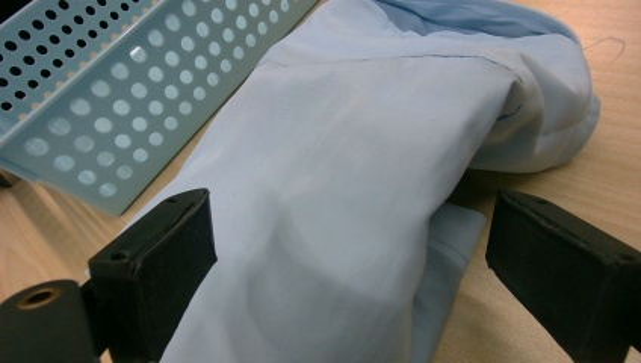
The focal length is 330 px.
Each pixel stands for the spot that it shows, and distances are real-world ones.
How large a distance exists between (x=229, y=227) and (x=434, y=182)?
0.071 metres

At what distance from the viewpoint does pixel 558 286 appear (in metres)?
0.071

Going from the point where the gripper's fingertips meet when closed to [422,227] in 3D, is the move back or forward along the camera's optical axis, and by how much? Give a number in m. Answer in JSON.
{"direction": "back", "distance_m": 0.035}

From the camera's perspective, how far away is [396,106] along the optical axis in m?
0.092

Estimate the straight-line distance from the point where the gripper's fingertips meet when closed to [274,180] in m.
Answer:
0.030

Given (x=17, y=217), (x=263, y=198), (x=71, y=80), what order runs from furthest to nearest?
1. (x=17, y=217)
2. (x=71, y=80)
3. (x=263, y=198)

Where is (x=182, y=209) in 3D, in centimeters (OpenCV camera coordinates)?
(-3.3, 0.7, 7.9)

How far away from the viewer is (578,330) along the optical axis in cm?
6.6

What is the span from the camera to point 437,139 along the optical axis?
80 millimetres

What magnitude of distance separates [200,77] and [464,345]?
0.226m

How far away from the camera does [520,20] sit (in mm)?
162

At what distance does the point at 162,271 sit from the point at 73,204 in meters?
0.248

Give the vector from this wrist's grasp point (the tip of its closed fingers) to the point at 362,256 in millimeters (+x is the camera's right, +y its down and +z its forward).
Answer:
(2, 12, -31)

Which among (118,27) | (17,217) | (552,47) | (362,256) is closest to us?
(362,256)

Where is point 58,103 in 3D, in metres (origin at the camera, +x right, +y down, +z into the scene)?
(-0.140, -0.041, 0.174)

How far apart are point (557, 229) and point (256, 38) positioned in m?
0.249

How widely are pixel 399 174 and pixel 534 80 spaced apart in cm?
4.8

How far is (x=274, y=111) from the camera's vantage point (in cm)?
14.5

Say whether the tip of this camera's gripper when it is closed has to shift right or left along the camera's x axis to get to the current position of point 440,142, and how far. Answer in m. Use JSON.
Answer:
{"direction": "right", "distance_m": 0.020}

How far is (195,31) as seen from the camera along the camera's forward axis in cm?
21.9

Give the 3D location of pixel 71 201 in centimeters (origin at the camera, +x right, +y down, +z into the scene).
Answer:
(-19.6, 1.6, 25.8)

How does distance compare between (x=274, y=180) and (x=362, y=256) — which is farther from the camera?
(x=274, y=180)

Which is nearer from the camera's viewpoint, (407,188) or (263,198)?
(407,188)

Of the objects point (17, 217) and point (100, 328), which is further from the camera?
point (17, 217)

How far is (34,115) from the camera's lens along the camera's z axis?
0.168m

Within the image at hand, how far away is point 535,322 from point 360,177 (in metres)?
0.097

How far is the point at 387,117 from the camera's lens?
3.61 inches
